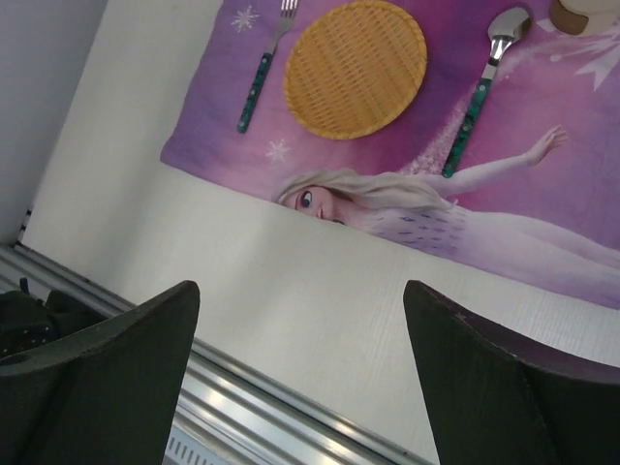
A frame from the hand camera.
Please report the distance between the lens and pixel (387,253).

I'd estimate 43.2 cm.

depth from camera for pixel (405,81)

It's 43.6 cm away.

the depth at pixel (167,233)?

55.2 cm.

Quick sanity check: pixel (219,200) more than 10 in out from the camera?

Yes

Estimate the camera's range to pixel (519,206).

Depth: 38.6 cm.

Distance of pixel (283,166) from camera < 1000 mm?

Yes

